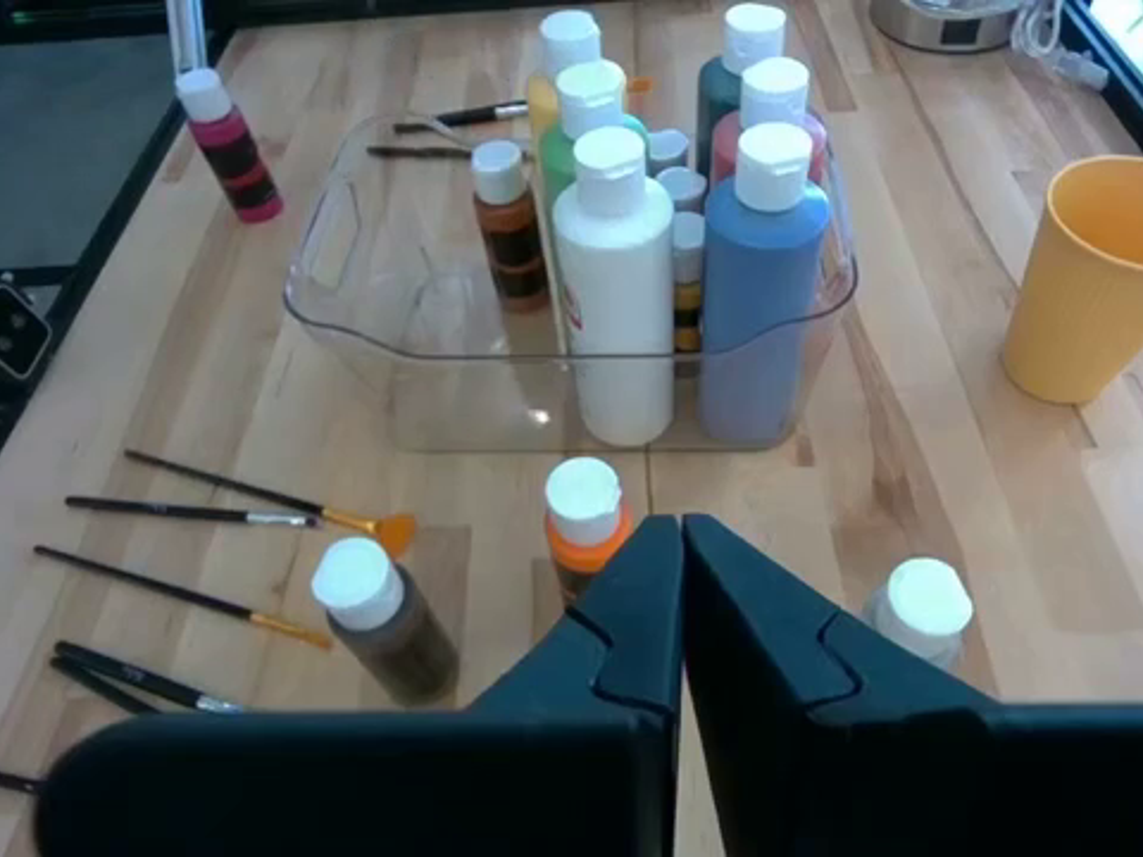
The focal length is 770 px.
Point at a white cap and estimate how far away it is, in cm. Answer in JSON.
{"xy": [355, 582], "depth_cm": 26.1}
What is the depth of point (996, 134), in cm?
55.3
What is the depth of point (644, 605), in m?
0.076
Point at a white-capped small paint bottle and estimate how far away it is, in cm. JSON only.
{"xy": [917, 610], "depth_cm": 24.4}
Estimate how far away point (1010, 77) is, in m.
0.597
